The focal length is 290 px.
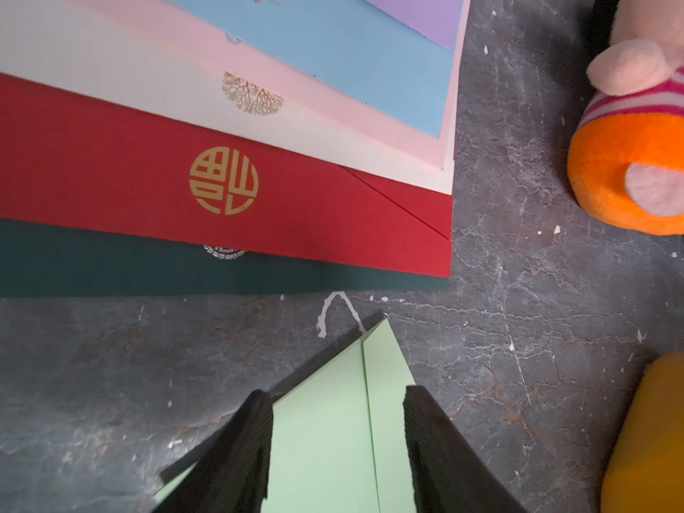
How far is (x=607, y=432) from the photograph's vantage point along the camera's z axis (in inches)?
7.90

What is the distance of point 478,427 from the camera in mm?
163

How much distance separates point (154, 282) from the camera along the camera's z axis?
11.0 cm

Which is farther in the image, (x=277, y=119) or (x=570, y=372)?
(x=570, y=372)

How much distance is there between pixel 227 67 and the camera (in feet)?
0.387

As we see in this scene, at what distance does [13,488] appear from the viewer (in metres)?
0.097

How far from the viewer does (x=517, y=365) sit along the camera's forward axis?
174mm

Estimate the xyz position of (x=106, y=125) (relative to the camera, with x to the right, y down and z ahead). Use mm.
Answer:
(-87, -45, 103)

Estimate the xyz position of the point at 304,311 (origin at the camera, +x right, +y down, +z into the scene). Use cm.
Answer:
(-1.7, 2.3, 13.1)

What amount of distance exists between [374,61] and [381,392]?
15.2 cm

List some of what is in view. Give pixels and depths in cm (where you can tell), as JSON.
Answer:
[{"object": "box", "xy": [683, 435]}, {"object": "table", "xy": [61, 377], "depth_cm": 10.1}, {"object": "green envelope", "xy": [324, 444], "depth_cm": 13.3}, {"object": "orange doll", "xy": [648, 169], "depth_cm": 13.9}]

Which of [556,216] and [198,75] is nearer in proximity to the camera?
[198,75]

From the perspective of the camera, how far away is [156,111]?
0.108 m

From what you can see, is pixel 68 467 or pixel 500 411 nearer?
pixel 68 467

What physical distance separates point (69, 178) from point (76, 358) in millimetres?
60

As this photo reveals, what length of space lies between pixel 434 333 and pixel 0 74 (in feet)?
0.658

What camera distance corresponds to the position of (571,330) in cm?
19.0
